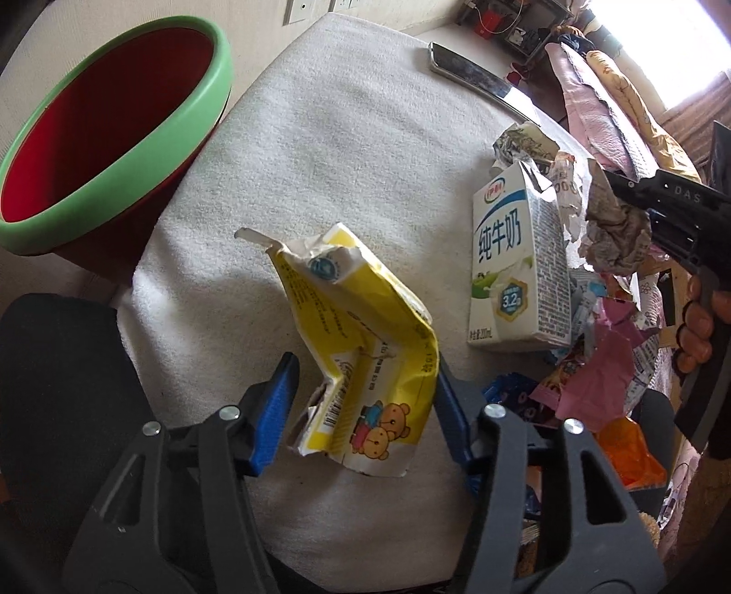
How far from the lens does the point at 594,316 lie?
113 mm

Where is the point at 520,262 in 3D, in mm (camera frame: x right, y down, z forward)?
(83, -13, 132)

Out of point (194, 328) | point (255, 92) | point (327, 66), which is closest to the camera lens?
point (194, 328)

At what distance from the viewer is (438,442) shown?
13.9 cm

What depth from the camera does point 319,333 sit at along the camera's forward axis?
0.341ft

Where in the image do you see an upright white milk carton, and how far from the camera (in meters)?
(507,256), 0.143 meters

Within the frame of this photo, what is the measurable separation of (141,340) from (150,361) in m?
0.01

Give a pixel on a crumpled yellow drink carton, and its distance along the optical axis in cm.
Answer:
(366, 347), 10.6 cm

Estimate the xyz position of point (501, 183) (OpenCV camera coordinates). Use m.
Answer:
(0.089, -0.067, 0.158)

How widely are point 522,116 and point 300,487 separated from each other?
0.41 metres

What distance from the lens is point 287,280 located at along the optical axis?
10.3cm

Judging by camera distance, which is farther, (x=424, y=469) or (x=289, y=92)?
(x=289, y=92)

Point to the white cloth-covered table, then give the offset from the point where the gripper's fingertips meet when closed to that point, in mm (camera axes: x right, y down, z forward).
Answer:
[342,160], offset (-14, -115, 35)

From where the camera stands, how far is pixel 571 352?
133 millimetres

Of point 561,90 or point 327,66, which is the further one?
point 561,90

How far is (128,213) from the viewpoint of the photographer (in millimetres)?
117

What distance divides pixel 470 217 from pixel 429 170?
0.04 meters

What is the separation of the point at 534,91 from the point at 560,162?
153.9 centimetres

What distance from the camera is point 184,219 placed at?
5.02 inches

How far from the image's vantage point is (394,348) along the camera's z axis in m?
0.10
